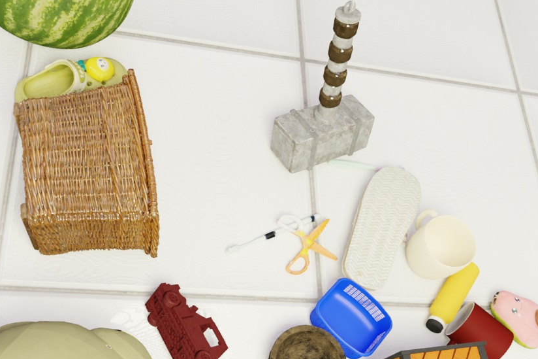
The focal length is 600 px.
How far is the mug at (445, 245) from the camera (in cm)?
103.2
